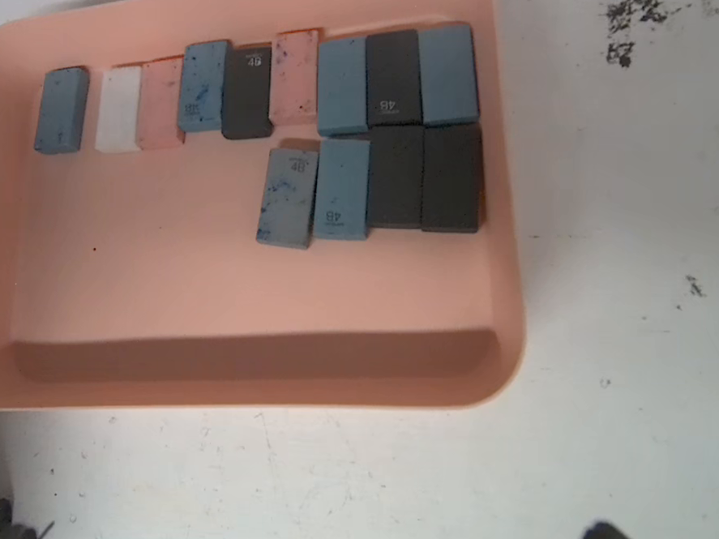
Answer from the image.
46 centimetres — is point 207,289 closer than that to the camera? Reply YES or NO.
YES
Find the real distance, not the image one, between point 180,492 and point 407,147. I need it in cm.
19
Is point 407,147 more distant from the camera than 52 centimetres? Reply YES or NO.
NO
